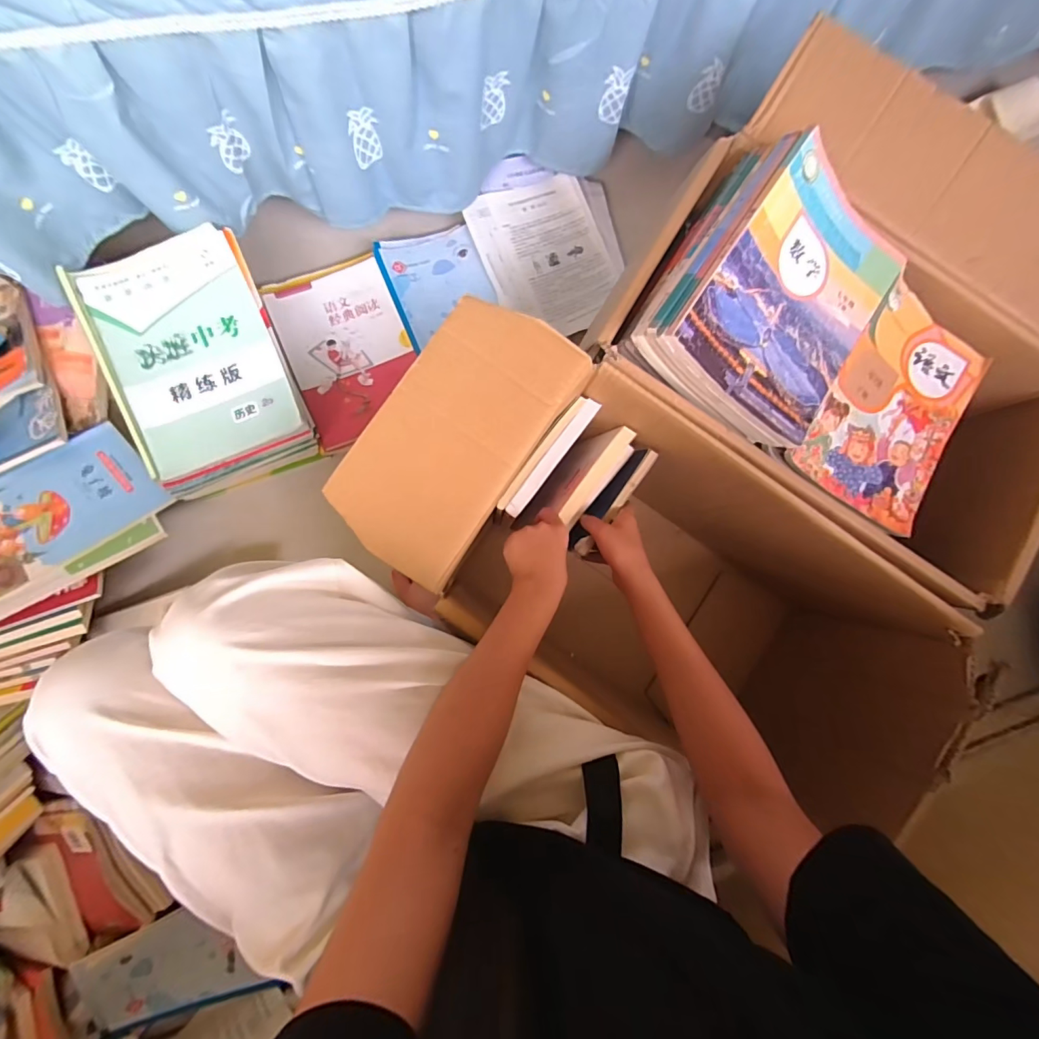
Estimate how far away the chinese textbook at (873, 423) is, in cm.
53.7
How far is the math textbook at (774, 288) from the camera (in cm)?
47.5
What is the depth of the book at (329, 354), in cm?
71.3
